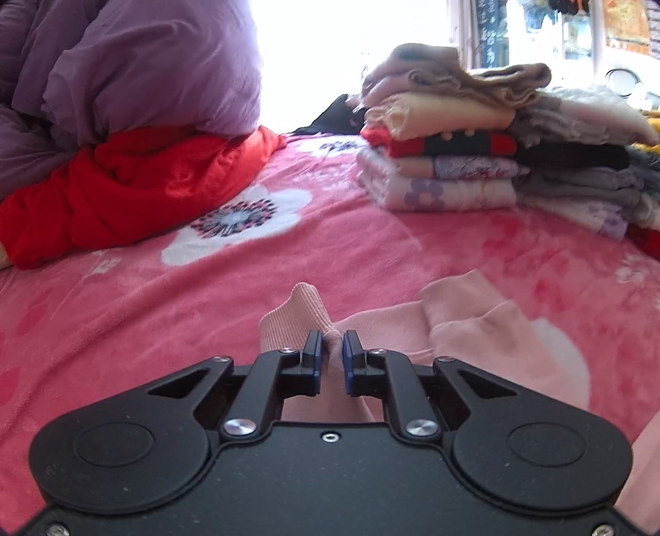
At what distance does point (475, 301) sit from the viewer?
20.0 centimetres

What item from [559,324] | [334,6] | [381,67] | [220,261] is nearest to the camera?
[559,324]

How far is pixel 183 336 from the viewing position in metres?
0.209

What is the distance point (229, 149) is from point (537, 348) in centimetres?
49.2

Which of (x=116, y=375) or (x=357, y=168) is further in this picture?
(x=357, y=168)

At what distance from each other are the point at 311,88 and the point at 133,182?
2766 mm

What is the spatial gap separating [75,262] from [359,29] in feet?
10.310

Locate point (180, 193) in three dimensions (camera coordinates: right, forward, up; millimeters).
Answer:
(-195, 354, 93)

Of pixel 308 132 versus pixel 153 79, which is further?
pixel 308 132

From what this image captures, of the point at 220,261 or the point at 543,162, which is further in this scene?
the point at 543,162

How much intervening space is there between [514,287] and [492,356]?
4.31 inches

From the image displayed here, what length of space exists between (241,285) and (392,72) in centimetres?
28.6

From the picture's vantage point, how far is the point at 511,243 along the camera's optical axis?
11.97 inches

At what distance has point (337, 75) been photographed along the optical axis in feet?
8.607

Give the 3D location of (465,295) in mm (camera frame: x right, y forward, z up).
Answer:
(96, 205, -21)

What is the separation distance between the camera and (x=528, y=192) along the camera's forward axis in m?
0.389

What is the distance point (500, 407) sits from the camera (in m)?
0.061

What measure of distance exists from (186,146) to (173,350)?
0.313 m

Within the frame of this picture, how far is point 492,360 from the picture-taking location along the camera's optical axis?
165 mm

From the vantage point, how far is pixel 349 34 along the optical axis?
2.370 metres

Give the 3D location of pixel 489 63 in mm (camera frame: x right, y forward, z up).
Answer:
(1055, 1521, 1356)

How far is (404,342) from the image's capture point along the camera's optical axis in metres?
0.192

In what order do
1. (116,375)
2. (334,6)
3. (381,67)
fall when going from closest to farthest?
(116,375), (381,67), (334,6)
